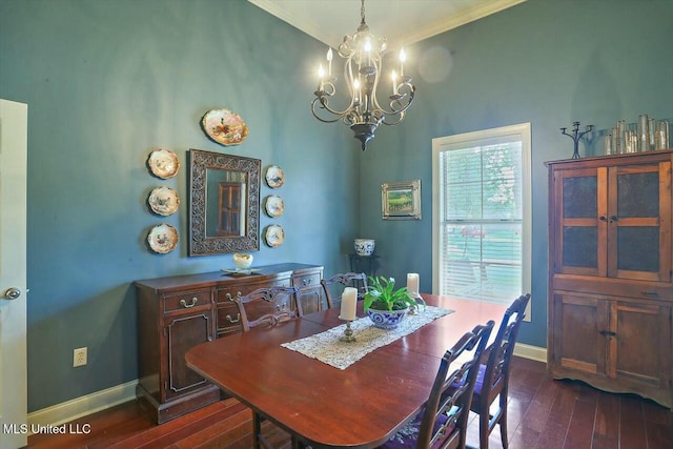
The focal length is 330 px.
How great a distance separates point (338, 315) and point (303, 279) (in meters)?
1.11

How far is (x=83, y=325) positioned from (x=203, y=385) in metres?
0.92

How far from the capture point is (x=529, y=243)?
3262 mm

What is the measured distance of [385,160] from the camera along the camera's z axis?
14.2ft

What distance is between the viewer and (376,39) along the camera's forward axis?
84.9 inches

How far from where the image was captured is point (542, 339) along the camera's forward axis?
3.20 meters

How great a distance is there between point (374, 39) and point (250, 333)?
1946 mm

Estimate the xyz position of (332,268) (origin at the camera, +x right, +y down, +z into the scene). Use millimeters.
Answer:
(-47, 561, 4242)

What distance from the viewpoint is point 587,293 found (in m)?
2.64

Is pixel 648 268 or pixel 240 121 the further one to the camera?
pixel 240 121

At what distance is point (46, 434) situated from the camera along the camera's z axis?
6.84 feet

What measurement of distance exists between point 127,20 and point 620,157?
383 cm

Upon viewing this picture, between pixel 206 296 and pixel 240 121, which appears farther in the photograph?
pixel 240 121

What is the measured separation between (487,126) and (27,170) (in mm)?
3846

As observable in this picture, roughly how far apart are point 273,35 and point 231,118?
111 centimetres

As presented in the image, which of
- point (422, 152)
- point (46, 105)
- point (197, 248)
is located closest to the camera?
point (46, 105)

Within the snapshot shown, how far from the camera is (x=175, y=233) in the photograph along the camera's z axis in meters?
2.73

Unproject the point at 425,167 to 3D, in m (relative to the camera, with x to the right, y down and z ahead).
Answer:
(1.06, -0.68, 3.97)

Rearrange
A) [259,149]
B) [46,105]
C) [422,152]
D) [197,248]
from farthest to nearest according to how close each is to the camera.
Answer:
[422,152]
[259,149]
[197,248]
[46,105]

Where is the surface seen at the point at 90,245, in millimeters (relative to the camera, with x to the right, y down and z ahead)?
(-1730, 148, 2352)

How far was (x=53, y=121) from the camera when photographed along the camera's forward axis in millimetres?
2191

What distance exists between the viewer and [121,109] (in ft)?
8.10

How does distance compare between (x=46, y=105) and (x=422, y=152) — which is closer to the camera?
(x=46, y=105)
